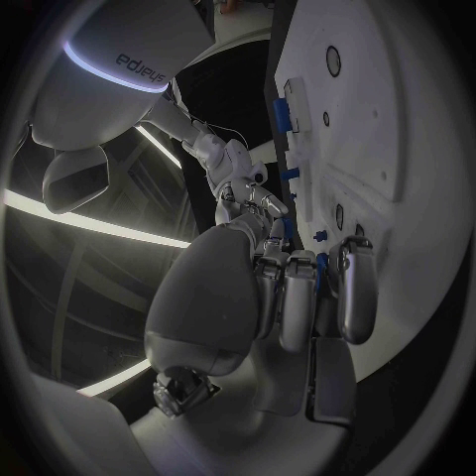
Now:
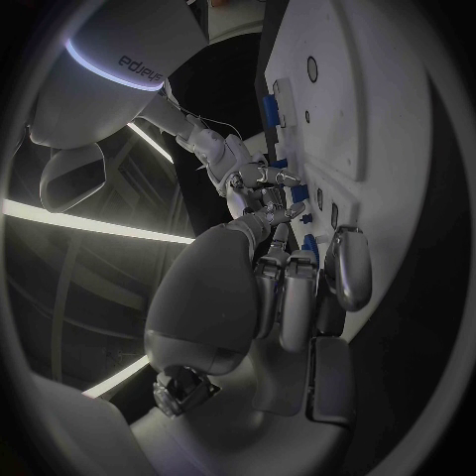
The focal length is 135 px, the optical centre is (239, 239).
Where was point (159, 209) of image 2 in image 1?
[167, 214]
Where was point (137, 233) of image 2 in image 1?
[144, 237]
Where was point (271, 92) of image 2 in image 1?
[281, 95]
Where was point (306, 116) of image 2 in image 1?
[325, 118]
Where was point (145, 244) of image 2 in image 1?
[152, 248]
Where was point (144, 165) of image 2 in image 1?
[153, 169]
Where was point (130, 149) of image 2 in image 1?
[140, 153]
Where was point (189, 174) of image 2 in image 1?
[197, 180]
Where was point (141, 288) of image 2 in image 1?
[146, 291]
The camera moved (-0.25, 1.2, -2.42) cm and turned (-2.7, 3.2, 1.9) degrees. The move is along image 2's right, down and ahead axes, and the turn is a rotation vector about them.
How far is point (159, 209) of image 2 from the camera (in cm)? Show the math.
In image 1: (167, 214)
Lens distortion: too large to triangulate
Estimated depth ≈ 302.9 cm
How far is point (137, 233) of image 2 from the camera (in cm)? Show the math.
In image 1: (144, 237)
Lens distortion: too large to triangulate
Estimated depth ≈ 160.0 cm
